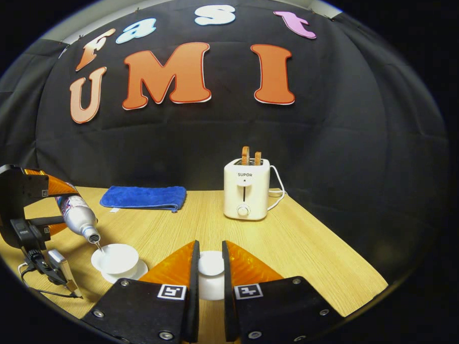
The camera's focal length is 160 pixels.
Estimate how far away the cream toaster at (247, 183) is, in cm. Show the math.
Physical span: about 12.0 cm
Edge pixels: (223, 180), (269, 186)
Span in the image = sqrt((269 - 223)^2 + (186 - 180)^2) = 46 px
Distance = focal length * physical span / span in the image = 160 * 12.0 / 46 = 41.7 cm
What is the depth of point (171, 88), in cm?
52.7
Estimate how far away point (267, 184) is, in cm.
38.7
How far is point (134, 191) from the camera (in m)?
0.634
